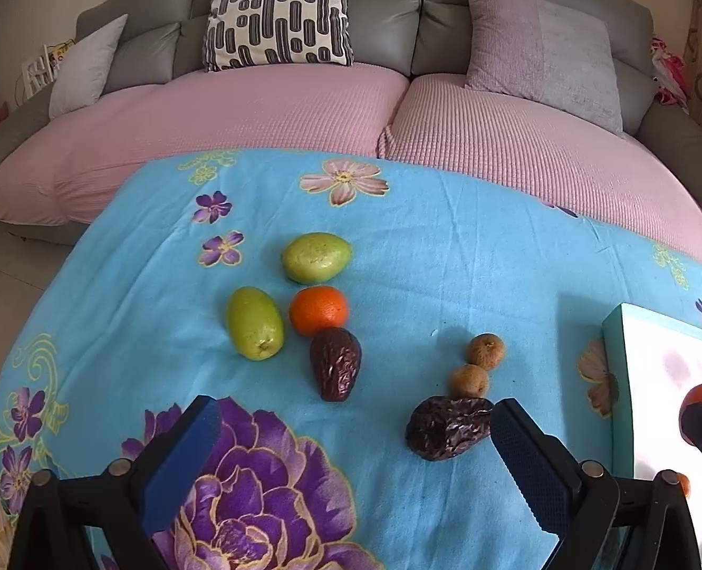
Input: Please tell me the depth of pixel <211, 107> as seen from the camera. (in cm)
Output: approximately 49.1 cm
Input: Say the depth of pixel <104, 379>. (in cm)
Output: approximately 18.2 cm
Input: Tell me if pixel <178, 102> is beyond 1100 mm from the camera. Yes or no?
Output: no
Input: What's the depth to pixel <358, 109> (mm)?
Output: approximately 490 mm
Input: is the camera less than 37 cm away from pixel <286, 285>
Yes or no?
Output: yes
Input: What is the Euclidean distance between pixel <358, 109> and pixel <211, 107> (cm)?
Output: approximately 26.9 cm
